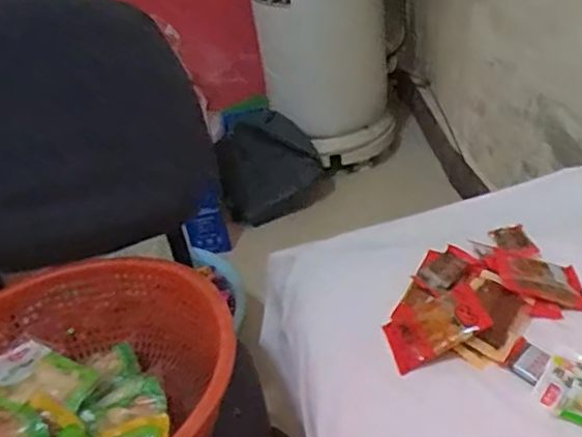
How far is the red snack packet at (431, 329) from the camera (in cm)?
69.2
